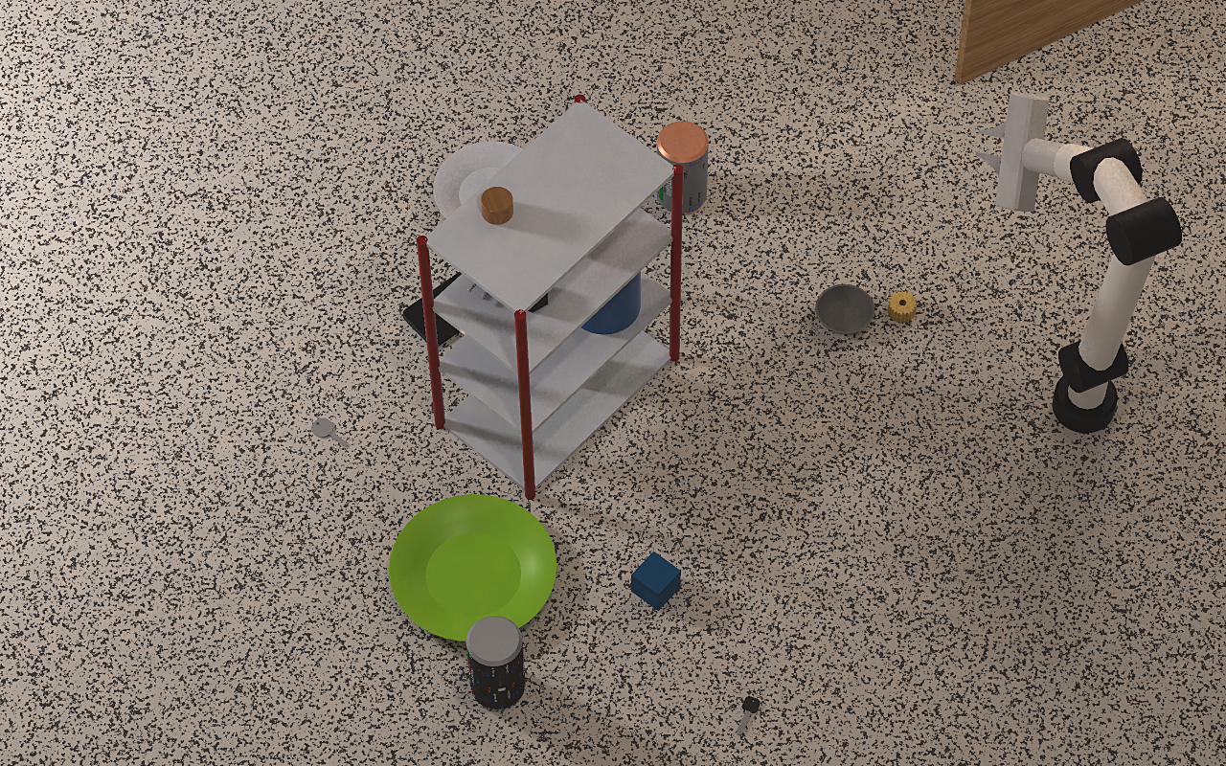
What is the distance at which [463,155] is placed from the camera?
170.42 inches

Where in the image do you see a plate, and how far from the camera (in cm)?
(471, 564), 401.5 cm

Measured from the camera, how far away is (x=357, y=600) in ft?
13.103

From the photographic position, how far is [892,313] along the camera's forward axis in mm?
4196

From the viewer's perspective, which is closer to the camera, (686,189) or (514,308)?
(514,308)

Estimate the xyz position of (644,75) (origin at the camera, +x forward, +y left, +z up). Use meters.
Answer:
(4.416, -0.042, 0.415)

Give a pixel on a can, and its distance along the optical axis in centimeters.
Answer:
(495, 662), 381.2 centimeters

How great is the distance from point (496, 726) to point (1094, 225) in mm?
1053

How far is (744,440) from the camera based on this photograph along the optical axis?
4.110 m

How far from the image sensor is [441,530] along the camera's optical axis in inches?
158.83

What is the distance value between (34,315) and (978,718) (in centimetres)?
131.4

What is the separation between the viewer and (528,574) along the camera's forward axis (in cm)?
400.3

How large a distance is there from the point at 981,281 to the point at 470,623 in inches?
32.26

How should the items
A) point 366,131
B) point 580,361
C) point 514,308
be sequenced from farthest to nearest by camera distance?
point 366,131, point 580,361, point 514,308

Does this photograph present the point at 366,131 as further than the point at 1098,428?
Yes

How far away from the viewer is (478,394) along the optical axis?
156.81 inches

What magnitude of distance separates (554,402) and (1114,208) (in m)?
0.714

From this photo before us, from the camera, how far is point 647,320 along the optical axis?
4.038m

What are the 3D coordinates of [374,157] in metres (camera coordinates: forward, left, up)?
(4.346, 0.315, 0.299)
